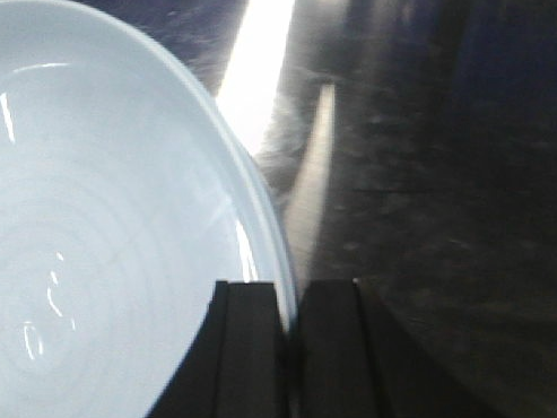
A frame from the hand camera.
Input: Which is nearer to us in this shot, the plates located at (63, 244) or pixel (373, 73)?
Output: plates located at (63, 244)
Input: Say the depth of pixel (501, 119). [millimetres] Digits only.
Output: 318
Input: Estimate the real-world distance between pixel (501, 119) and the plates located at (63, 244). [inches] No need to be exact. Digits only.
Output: 10
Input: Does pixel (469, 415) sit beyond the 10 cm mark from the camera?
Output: no
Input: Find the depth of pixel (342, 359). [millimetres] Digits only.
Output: 89
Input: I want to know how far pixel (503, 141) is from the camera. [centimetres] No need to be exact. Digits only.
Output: 31
